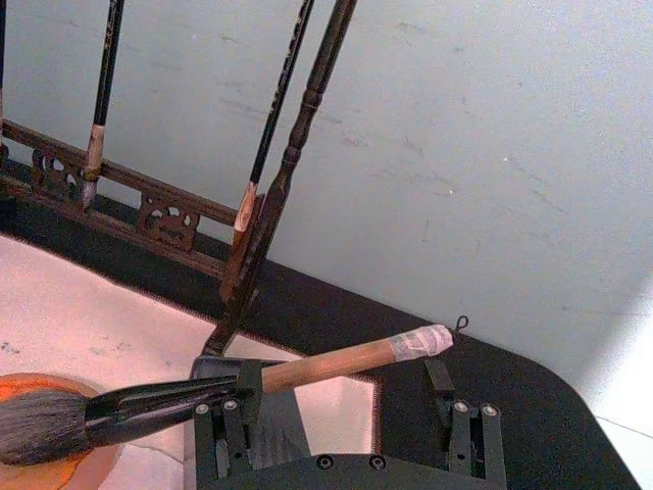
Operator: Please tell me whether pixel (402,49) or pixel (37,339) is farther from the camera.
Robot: pixel (402,49)
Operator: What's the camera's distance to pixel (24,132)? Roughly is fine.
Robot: 31 cm
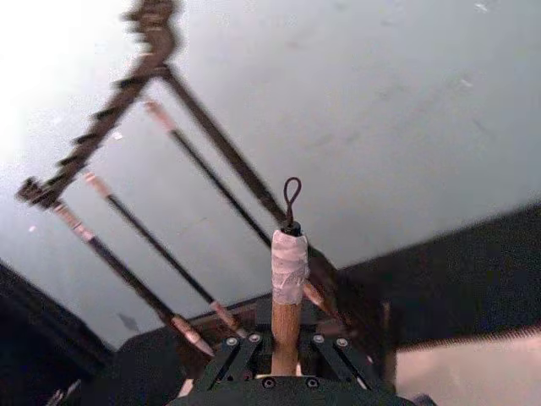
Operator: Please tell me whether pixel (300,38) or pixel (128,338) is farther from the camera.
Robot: pixel (128,338)
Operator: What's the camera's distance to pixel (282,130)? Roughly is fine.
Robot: 41 cm
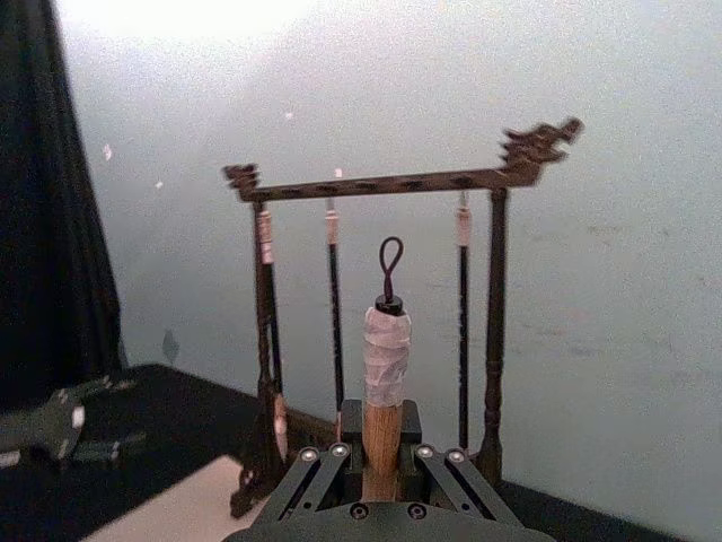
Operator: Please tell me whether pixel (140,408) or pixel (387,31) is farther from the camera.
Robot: pixel (140,408)
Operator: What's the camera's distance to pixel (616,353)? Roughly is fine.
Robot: 42 cm
